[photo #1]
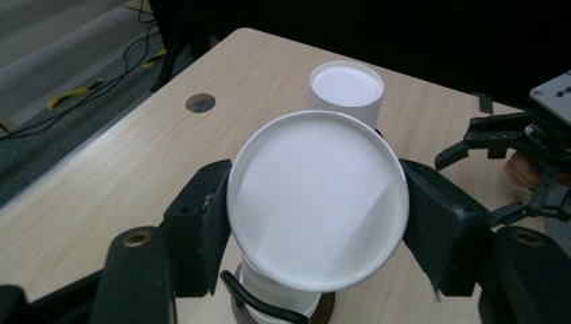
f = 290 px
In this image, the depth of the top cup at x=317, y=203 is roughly 8.9 centimetres.
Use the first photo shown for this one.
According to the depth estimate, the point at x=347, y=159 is 9.0 centimetres from the camera.
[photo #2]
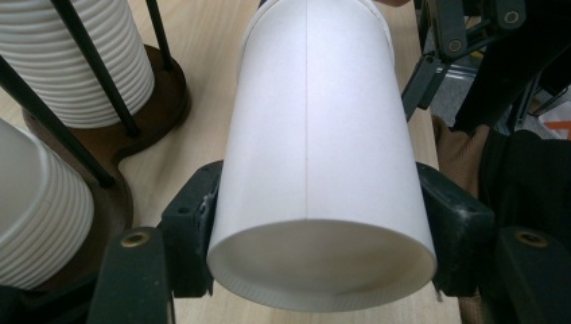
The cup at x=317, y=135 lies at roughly 6.1 centimetres from the camera.
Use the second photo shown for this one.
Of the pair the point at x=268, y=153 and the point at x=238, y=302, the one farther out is the point at x=238, y=302.
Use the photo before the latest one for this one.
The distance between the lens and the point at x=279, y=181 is 9.0 centimetres.
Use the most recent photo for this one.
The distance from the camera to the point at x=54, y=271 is 14.4 centimetres.
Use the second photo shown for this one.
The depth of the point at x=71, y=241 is 14.5 centimetres.
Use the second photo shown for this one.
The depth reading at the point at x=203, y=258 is 6.9 centimetres.
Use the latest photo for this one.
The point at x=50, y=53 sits 14.3 centimetres from the camera.
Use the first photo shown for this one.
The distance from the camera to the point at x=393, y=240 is 8.3 centimetres.
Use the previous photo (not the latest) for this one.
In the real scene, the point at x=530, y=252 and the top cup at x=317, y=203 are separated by 5.1 centimetres, point to point.
